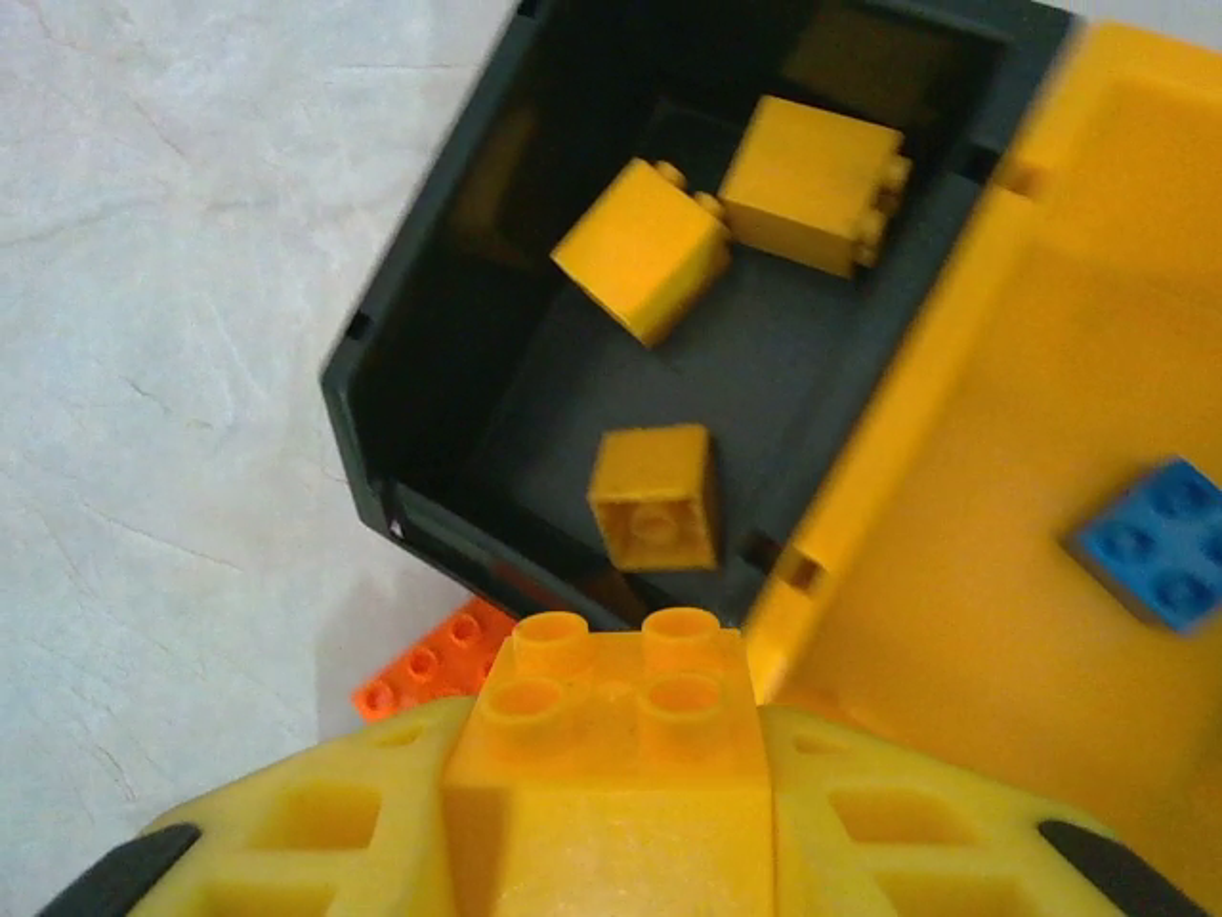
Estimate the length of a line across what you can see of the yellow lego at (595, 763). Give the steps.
True size: about 3.1 cm
Edges: (447, 763), (768, 763)
Size in the image = 768 - 447 = 321 px
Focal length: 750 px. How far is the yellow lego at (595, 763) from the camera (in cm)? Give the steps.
Depth = focal length * true size / size in the image = 750 * 3.1 / 321 = 7.2 cm
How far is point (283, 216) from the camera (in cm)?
29.6
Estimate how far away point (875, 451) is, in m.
0.149
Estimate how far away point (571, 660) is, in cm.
8.6
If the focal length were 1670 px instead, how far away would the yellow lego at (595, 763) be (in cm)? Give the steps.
Depth = focal length * true size / size in the image = 1670 * 3.1 / 321 = 16.1 cm
